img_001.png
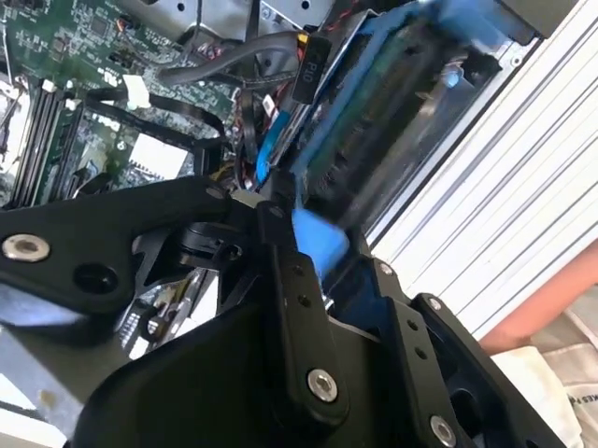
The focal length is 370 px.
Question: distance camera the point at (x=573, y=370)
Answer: 0.520 meters

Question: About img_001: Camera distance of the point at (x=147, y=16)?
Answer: 0.300 meters

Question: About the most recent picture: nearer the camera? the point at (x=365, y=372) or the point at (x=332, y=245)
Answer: The point at (x=365, y=372)

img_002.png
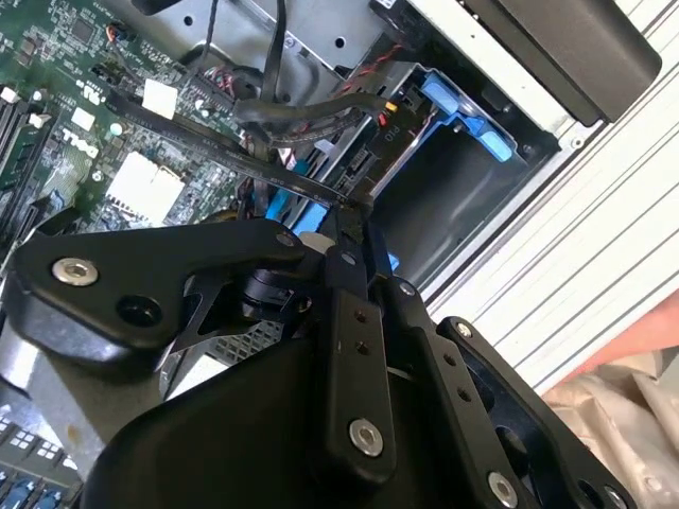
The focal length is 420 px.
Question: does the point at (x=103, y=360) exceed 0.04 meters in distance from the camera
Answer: Yes

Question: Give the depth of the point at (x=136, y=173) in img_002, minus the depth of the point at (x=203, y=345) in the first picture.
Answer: 0.236 meters

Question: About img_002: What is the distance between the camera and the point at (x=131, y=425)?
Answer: 0.058 meters

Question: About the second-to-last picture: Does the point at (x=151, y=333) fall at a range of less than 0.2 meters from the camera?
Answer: No

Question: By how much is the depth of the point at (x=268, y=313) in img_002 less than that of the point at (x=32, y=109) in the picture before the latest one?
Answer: 0.213 meters

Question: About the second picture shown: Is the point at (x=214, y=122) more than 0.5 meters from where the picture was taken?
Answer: No

